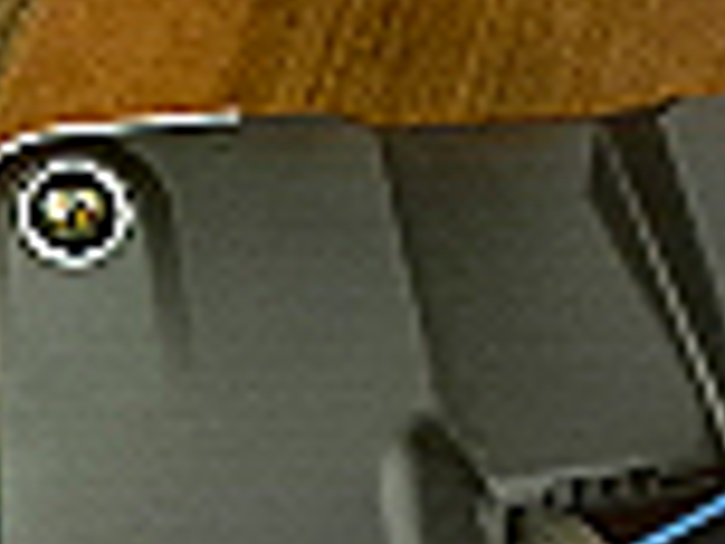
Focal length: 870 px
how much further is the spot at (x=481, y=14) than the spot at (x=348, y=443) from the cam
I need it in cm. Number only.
44.9
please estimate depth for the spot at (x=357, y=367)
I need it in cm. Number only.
45.3
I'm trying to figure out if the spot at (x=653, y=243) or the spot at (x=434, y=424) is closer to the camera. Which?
spot at (x=434, y=424)
